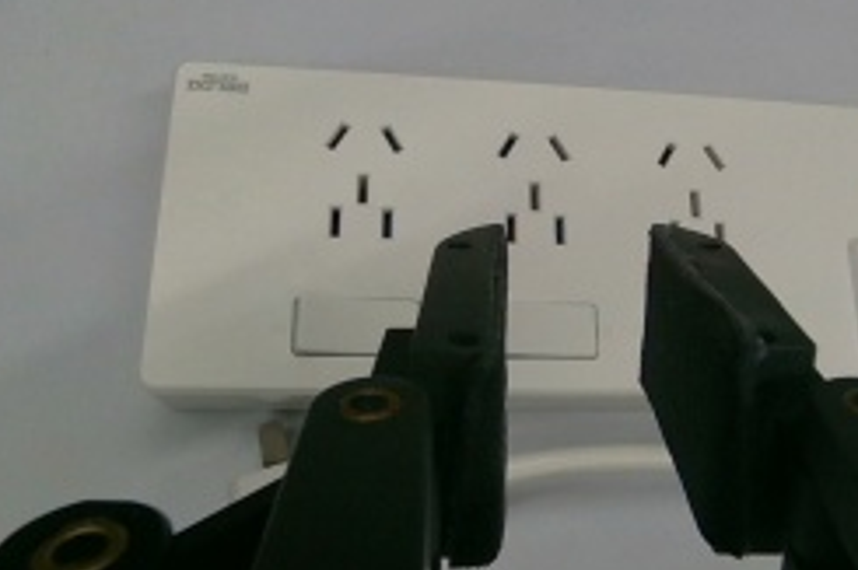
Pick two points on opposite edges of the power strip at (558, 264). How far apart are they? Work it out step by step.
True span ≈ 8.6 cm
Edge pixels: (558, 89), (558, 407)
Span in the image = 407 - 89 = 318 px
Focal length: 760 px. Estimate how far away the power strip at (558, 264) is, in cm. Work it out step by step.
Depth = focal length × true span / span in the image = 760 × 8.6 / 318 = 20.6 cm
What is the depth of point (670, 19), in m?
0.251
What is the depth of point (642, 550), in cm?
20.1
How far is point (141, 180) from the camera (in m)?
0.208
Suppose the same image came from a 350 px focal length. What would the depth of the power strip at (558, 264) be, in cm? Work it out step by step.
Depth = focal length × true span / span in the image = 350 × 8.6 / 318 = 9.5 cm
